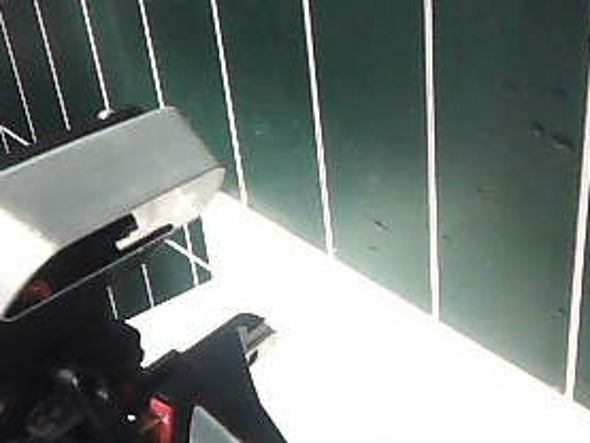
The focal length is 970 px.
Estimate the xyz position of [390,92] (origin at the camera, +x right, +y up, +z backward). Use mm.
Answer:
(41, 55, -420)

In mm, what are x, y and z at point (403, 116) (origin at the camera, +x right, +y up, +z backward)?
(46, 45, -418)

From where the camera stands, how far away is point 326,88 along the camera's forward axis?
1.503 feet

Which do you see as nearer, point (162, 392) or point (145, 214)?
point (145, 214)

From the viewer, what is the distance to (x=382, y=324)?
48.9cm

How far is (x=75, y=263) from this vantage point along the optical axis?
22.6 centimetres

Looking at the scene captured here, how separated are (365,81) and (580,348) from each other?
0.489ft

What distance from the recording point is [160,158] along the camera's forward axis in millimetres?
243

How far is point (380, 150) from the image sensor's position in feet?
1.450

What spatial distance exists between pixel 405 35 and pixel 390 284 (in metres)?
0.130

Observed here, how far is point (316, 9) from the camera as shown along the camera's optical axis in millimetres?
442

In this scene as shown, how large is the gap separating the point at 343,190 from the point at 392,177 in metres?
0.043

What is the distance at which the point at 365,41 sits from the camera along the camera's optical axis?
42.2cm

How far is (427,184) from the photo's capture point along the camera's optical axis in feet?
1.387

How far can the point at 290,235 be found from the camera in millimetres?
538

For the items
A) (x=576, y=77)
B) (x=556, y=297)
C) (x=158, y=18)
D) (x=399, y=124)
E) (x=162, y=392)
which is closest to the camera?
(x=162, y=392)

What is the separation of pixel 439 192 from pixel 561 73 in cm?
9.3

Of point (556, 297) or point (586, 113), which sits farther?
point (556, 297)

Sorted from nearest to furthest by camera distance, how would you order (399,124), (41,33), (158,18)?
1. (399,124)
2. (158,18)
3. (41,33)

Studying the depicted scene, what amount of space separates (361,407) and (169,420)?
20.9 centimetres

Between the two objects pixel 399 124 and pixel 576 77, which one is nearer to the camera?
pixel 576 77

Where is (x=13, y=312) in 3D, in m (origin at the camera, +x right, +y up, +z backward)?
(-0.064, -0.021, -0.222)

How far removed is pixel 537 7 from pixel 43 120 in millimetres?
543
